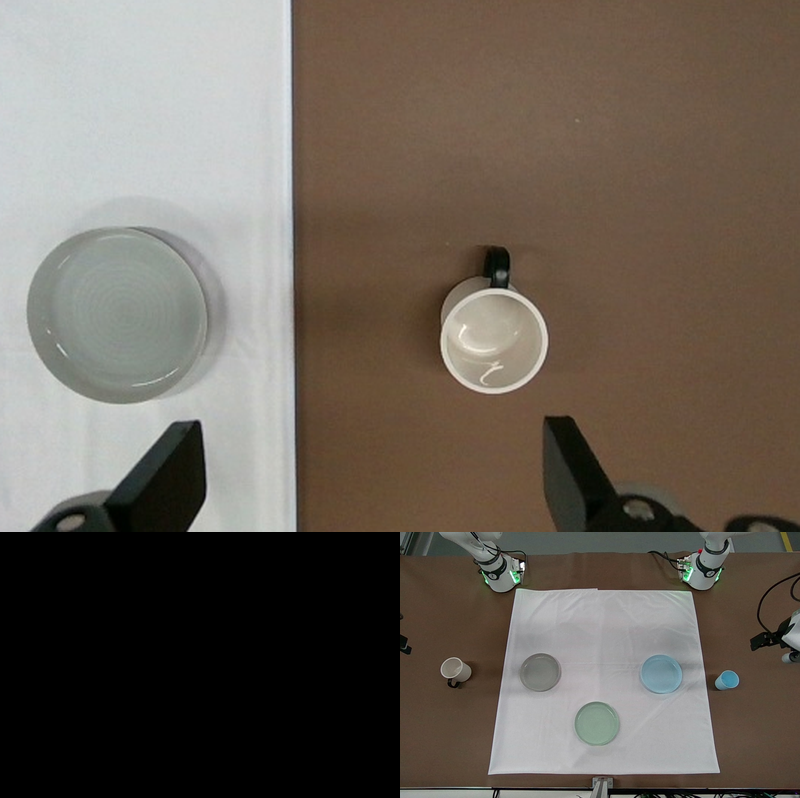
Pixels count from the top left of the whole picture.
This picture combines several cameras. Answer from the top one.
Prompt: What's the forward offset of the mug near column 495, row 340 from the fingertips along the tool axis?
Response: about 16.2 inches

Prompt: what sideways move puts the gripper in line with the mug near column 495, row 340?
Response: right 3.9 inches

